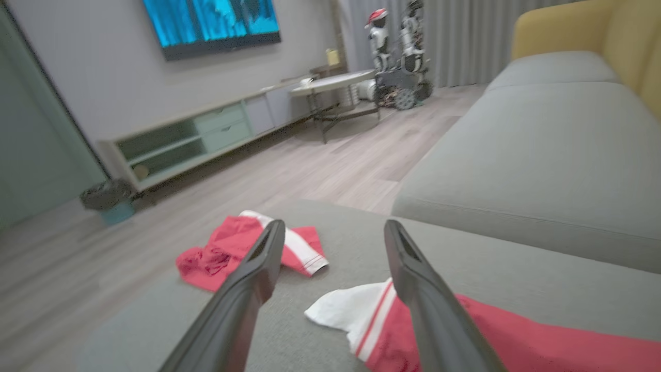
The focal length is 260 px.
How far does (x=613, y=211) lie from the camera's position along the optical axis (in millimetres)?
404

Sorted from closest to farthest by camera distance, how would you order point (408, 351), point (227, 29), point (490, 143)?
point (408, 351) < point (490, 143) < point (227, 29)

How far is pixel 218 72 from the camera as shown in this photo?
2.25 m

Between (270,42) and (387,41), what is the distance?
151.7cm

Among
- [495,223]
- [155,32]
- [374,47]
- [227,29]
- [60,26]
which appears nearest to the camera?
[495,223]

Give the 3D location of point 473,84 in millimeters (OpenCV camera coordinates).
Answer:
(1698, -1470, 3007)

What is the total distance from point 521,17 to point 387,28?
158.2cm

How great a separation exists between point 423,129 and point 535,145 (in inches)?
57.82

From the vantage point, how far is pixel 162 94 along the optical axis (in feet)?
6.42

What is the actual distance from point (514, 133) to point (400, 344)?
0.72 m

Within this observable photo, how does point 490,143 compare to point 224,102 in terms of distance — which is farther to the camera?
point 224,102

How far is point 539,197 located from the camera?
46.6cm

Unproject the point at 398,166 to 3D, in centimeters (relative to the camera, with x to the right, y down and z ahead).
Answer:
(39.8, -24.3, 152.1)

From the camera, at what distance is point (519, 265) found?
322 mm

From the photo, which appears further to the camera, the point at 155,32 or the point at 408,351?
the point at 155,32

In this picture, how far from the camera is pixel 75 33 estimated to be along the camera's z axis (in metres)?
1.50

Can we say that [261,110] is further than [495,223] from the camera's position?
Yes

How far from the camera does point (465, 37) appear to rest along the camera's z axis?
9.328 feet

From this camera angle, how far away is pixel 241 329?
70mm

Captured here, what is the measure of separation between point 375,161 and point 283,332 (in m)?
1.47

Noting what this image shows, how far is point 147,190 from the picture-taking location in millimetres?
2045

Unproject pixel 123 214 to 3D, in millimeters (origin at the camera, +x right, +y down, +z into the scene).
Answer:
(-1380, 48, 1655)

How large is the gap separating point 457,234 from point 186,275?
469 mm
